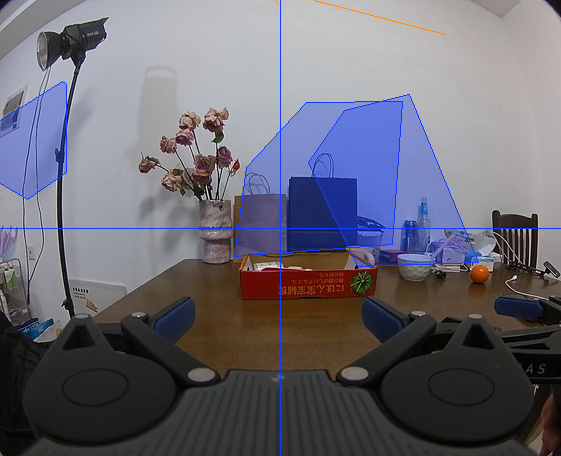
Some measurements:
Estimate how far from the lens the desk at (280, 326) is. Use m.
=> ~0.459 m
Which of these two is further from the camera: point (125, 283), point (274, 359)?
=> point (125, 283)
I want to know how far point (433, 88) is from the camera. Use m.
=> ~0.994 m
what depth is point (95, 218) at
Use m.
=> ~1.066 m
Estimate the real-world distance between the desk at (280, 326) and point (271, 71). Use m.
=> ~1.042 m
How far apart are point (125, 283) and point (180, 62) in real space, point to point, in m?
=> ~1.100 m
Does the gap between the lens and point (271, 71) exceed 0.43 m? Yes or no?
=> yes
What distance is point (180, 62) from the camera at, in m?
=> ~0.991 m
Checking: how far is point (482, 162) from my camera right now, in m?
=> ~1.024 m
